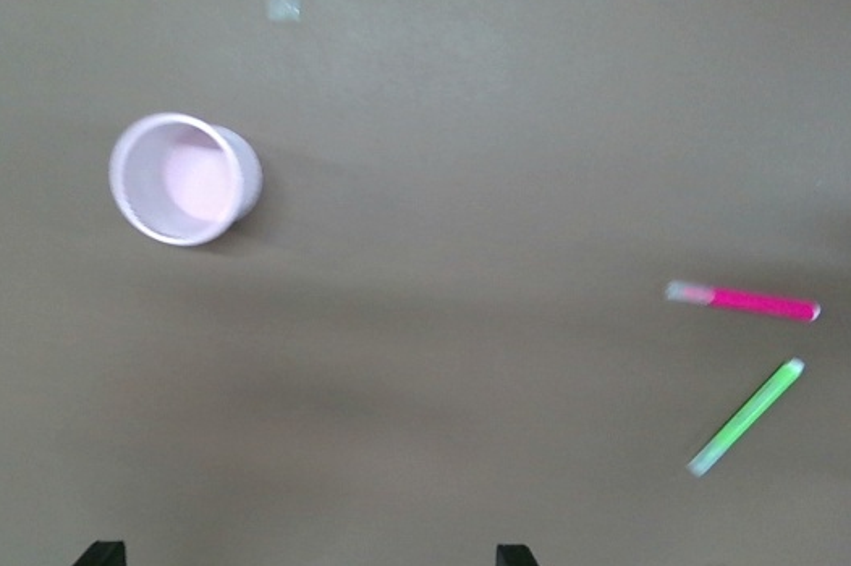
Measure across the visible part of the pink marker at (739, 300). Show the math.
Actual size ≈ 13.6 cm
Edge pixels: (667, 289), (819, 312)
Size in pixels = √((819 − 667)² + (312 − 289)²) = 154 px
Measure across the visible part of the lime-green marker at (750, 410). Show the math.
Actual size ≈ 13.7 cm
Edge pixels: (691, 472), (799, 361)
Size in pixels = √((799 − 691)² + (472 − 361)²) = 155 px
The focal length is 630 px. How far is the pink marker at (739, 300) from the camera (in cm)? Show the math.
Depth = focal length × actual size ÷ size in pixels = 630 × 13.6 ÷ 154 = 55.6 cm
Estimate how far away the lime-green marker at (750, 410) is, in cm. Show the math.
Depth = focal length × actual size ÷ size in pixels = 630 × 13.7 ÷ 155 = 55.7 cm
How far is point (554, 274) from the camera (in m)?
0.55
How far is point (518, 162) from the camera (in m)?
0.52
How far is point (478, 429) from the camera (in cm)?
58.6
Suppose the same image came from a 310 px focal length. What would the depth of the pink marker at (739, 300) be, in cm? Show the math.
Depth = focal length × actual size ÷ size in pixels = 310 × 13.6 ÷ 154 = 27.4 cm
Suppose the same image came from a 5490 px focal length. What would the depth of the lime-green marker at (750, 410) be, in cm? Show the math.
Depth = focal length × actual size ÷ size in pixels = 5490 × 13.7 ÷ 155 = 485.2 cm
